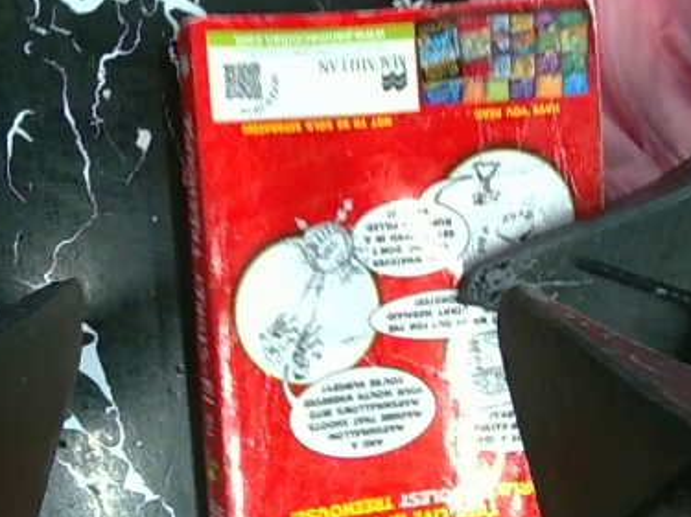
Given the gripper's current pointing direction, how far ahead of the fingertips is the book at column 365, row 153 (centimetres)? 8.1
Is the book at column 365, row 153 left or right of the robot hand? right
